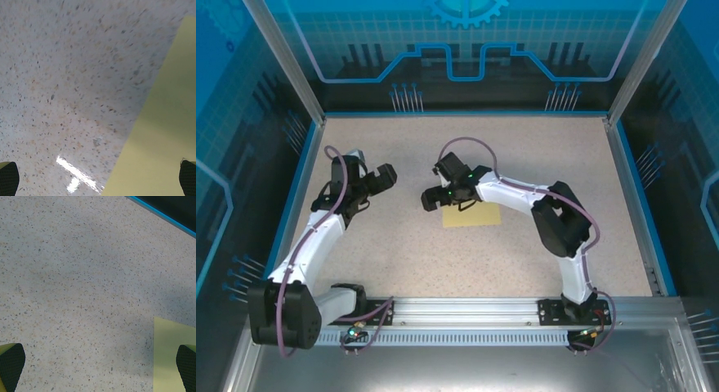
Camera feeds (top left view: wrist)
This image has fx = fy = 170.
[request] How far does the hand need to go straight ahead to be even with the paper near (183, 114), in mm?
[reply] Approximately 52 millimeters.
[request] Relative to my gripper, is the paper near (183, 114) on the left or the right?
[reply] I'm going with right.
